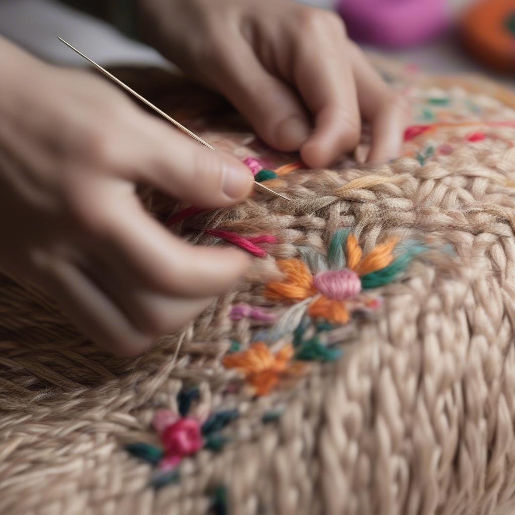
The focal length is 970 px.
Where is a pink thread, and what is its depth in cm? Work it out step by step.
Position in the image: (244, 241)
Edges: (205, 232), (274, 242)
Size in pixels = sqrt((274 - 205)^2 + (242 - 232)^2) = 70 px
Actual size: about 2.8 cm
Depth = focal length * actual size / size in pixels = 970 * 2.8 / 70 = 38.8 cm
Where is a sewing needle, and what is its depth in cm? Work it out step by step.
Position in the image: (156, 110)
Edges: (58, 36), (288, 200)
Size in pixels = sqrt((288 - 58)^2 + (200 - 36)^2) = 282 px
Actual size: about 11.7 cm
Depth = focal length * actual size / size in pixels = 970 * 11.7 / 282 = 40.2 cm
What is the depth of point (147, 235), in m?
0.35
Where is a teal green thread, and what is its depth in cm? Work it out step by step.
Position in the image: (391, 269)
Edges: (363, 287), (425, 246)
Size in pixels = sqrt((425 - 363)^2 + (287 - 246)^2) = 74 px
Actual size: about 2.9 cm
Depth = focal length * actual size / size in pixels = 970 * 2.9 / 74 = 38.0 cm
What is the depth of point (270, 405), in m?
0.35
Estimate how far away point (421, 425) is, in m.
0.36
